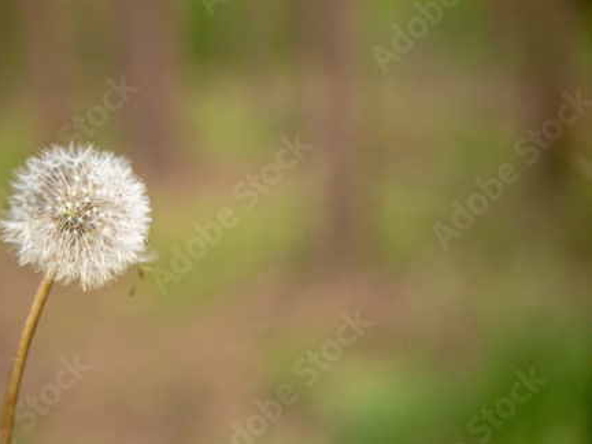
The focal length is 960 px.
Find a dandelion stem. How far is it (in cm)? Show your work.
Location: (21, 361)
Opposite edges: (0, 443), (47, 276)
Size in the image = √((47 − 0)² + (443 − 276)²) = 173 px
True size ≈ 4.7 cm
Distance from the camera = focal length × true size ÷ size in the image = 960 × 4.7 ÷ 173 = 26.1 cm
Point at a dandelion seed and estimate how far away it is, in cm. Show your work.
Location: (77, 215)
Opposite edges: (13, 195), (145, 236)
Size in the image = √((145 − 13)² + (236 − 195)²) = 138 px
True size ≈ 4.3 cm
Distance from the camera = focal length × true size ÷ size in the image = 960 × 4.3 ÷ 138 = 29.9 cm
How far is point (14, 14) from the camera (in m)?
0.42
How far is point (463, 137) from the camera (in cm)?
43.8
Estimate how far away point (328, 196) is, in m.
0.44
